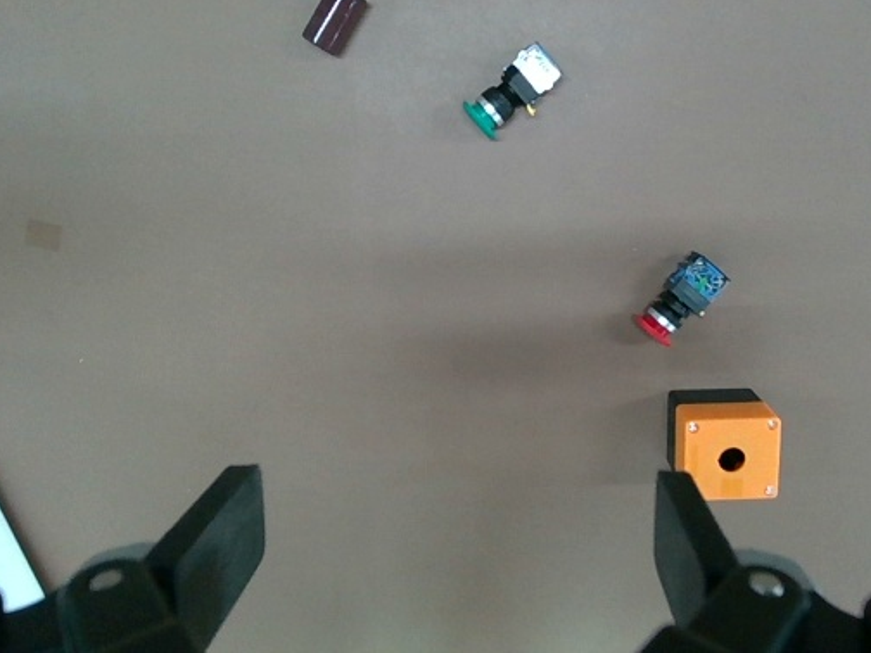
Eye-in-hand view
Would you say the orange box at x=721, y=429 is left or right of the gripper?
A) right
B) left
A

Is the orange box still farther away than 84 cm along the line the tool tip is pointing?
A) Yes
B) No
B

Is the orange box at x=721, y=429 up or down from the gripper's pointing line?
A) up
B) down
B

